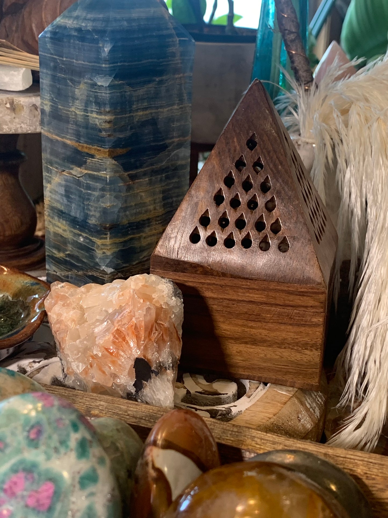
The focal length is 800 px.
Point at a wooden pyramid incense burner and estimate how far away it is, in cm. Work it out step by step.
Position in the image: (252, 256)
Opposite edges: (250, 86), (256, 378)
Size in the image = √((256 − 250)² + (378 − 86)²) = 292 px
Real size ≈ 14.0 cm
Depth = focal length × real size ÷ size in the image = 800 × 14.0 ÷ 292 = 38.4 cm
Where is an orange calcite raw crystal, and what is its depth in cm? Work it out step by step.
Position in the image: (120, 336)
Opposite edges: (46, 299), (177, 365)
Size in the image = √((177 − 46)² + (365 − 299)²) = 147 px
Real size ≈ 6.8 cm
Depth = focal length × real size ÷ size in the image = 800 × 6.8 ÷ 147 = 37.0 cm
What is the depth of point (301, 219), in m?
0.373
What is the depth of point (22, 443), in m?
0.275
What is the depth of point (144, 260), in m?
0.463
